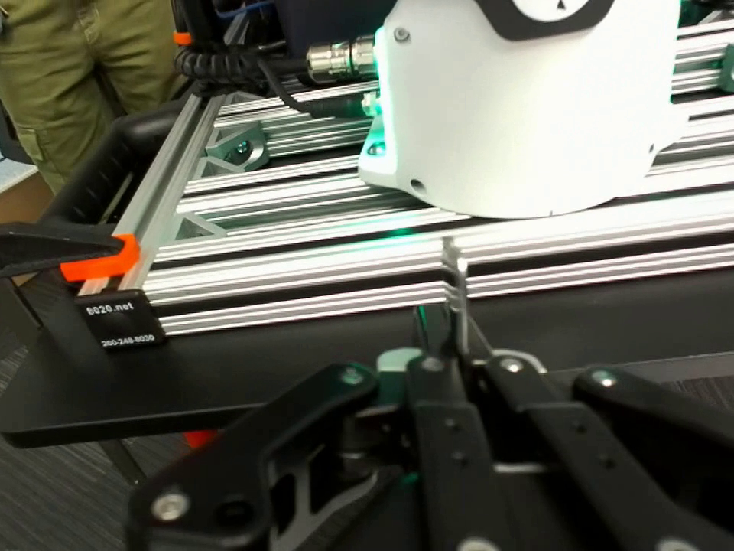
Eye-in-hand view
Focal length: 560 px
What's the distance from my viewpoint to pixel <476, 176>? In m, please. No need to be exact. approx. 0.28 m
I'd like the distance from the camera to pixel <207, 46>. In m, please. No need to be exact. approx. 0.42 m
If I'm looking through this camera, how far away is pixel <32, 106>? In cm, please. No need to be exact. approx. 104 cm
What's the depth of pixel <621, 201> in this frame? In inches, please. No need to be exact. approx. 11 in
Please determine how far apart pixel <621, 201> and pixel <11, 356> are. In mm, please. approx. 1942 mm
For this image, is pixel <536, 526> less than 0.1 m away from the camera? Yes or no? yes
